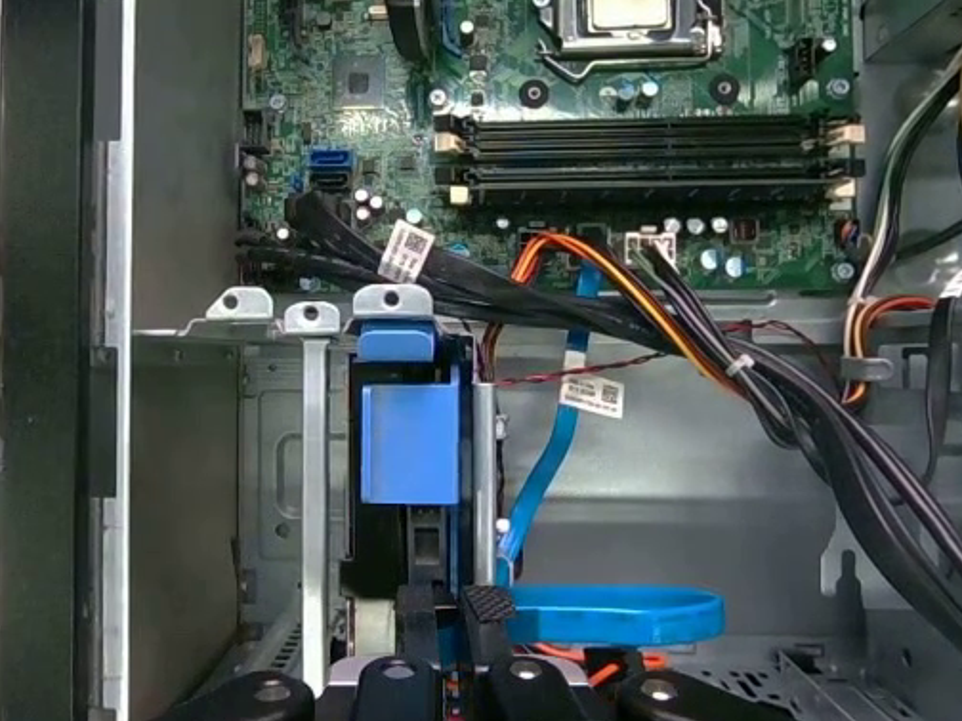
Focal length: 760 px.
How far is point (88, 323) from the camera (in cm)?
15.9
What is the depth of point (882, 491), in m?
0.205
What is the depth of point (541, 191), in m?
0.284
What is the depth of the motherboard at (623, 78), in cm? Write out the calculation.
Actual span ≈ 24.6 cm
Opposite edges: (245, 78), (854, 78)
Apparent span = 854 - 245 = 609 px
Distance = focal length × actual span / apparent span = 760 × 24.6 / 609 = 30.7 cm
